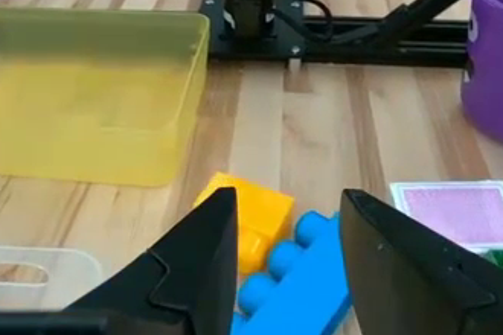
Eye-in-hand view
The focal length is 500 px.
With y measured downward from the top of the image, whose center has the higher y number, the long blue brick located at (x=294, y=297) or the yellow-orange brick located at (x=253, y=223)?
The long blue brick
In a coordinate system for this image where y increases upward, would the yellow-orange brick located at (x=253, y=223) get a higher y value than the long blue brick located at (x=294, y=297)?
Yes
